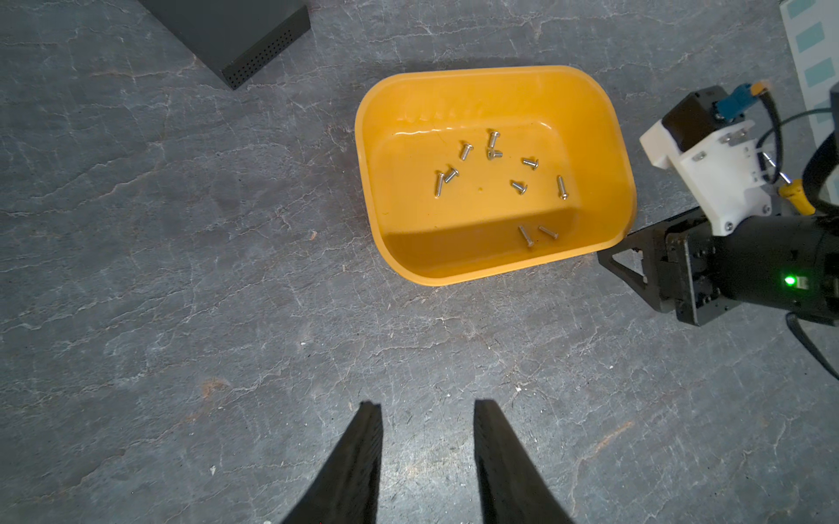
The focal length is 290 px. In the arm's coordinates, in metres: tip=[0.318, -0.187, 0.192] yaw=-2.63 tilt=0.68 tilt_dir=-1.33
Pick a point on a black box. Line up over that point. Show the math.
Black box: at (234, 33)
Going straight down, the gripper lands at: (380, 350)
Offset right in the image ≈ -0.134 m
Offset up in the image ≈ 0.255 m
Image right, in the arm's axes = (cos(yaw), sin(yaw)) = (cos(-2.63), sin(-2.63)) = (-0.872, -0.490)
Image up, in the arm's axes = (-sin(yaw), cos(yaw)) = (0.490, -0.872)
Move = offset right · image right + offset up · image up = -0.134 · (-0.872, -0.490) + 0.255 · (0.490, -0.872) = (0.242, -0.157) m
Target = tip + move = (0.318, -0.187) + (0.242, -0.157) = (0.560, -0.344) m
Length of the move = √(0.242² + (-0.157)²) = 0.288 m
Lined up before moving (within 0.02 m)? 0.288 ≥ 0.02, so no
